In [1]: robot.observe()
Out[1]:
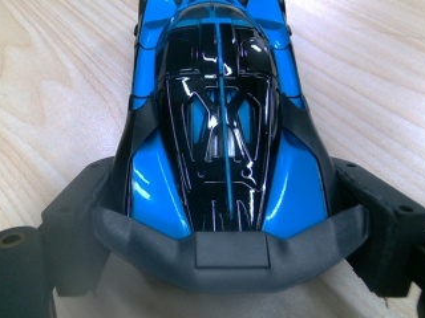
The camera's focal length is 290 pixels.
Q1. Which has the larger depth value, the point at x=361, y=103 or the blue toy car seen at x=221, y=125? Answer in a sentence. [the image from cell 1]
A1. The point at x=361, y=103, it's more distant.

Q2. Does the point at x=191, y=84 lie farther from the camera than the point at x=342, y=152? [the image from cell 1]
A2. no

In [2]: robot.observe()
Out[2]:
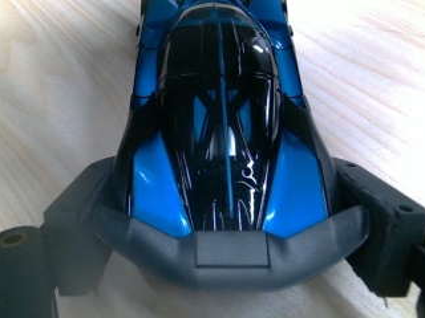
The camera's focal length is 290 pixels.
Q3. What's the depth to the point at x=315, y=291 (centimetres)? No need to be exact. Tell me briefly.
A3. 9 cm from the camera.

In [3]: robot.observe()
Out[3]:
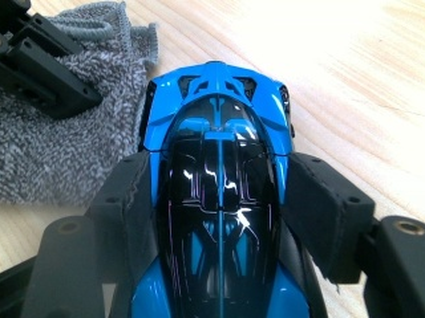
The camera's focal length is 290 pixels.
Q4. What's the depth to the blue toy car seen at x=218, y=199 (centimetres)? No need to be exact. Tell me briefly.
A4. Depth: 8 cm.

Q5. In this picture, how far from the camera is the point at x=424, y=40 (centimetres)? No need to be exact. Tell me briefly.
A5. Roughly 20 cm from the viewpoint.

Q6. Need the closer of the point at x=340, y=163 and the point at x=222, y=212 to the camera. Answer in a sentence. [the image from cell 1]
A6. The point at x=222, y=212 is closer to the camera.

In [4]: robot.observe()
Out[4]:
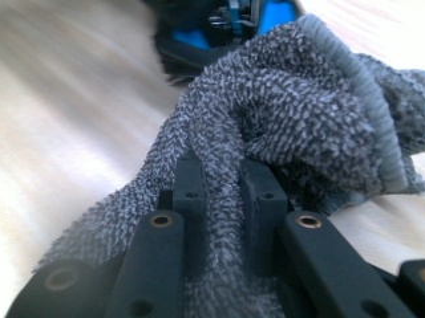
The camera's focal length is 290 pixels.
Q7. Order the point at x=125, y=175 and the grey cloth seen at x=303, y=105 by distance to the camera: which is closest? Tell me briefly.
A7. The grey cloth seen at x=303, y=105.

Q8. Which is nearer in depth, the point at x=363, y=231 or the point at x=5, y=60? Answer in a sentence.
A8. That would be the point at x=363, y=231.

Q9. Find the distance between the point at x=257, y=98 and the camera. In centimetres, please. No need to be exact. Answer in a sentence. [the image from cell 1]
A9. I'd estimate 8 cm.

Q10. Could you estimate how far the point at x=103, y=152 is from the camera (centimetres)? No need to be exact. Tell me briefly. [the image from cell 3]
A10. About 12 cm from the camera.

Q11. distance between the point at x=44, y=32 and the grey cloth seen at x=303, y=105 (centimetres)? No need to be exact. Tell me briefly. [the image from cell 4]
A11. Roughly 15 cm in a straight line.

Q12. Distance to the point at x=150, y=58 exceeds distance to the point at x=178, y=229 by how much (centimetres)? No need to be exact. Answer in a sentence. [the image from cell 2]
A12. The point at x=150, y=58 is farther by 3 cm.

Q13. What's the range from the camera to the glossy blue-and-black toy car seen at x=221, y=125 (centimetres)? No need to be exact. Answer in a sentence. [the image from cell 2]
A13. It's 7 cm away.

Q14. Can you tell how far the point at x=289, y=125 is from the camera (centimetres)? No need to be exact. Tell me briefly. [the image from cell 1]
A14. Depth: 8 cm.

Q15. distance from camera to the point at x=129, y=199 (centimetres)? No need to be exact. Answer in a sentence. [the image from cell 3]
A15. I'd estimate 7 cm.

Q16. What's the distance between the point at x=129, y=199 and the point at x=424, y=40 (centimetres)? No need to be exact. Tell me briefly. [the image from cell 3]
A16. Around 22 cm, point to point.

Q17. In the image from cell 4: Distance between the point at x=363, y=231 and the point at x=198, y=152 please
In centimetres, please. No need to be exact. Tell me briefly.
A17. Roughly 8 cm in a straight line.

